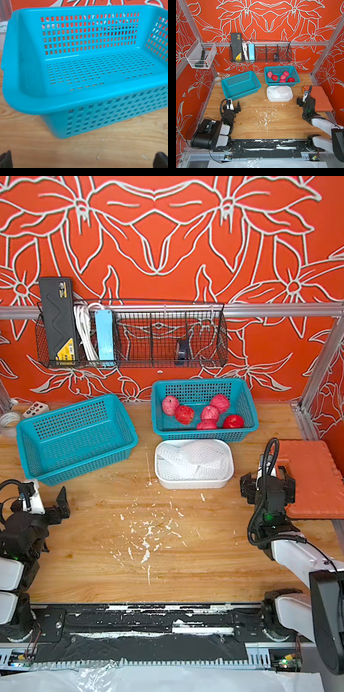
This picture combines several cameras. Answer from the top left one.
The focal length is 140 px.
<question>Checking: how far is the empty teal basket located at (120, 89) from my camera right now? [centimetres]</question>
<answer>13 centimetres</answer>
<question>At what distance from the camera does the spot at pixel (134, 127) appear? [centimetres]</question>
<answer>22 centimetres</answer>
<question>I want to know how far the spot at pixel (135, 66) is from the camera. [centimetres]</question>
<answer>34 centimetres</answer>
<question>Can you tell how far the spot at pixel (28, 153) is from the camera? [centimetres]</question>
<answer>18 centimetres</answer>
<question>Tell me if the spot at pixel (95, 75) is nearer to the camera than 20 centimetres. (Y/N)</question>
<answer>N</answer>
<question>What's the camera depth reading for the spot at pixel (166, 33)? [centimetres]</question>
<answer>33 centimetres</answer>
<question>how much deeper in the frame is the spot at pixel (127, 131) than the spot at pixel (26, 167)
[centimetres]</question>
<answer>4 centimetres</answer>
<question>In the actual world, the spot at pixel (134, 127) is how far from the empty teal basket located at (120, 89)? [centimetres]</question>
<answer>12 centimetres</answer>
